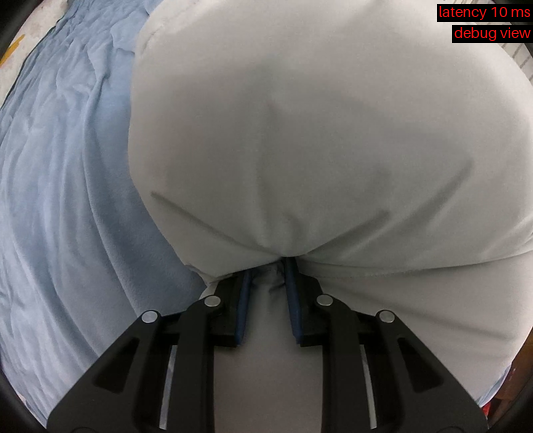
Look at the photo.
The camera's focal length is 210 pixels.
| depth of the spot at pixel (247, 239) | 80 millimeters |
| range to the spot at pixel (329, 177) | 64 millimeters |
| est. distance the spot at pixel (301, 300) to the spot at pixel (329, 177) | 47 millimeters |
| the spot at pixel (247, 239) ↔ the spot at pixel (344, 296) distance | 59 millimeters |
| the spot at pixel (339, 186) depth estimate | 65 millimeters |
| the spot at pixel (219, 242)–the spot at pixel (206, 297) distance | 23 millimeters |
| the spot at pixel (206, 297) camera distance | 75 millimeters |
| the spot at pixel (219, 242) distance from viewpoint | 81 millimeters |
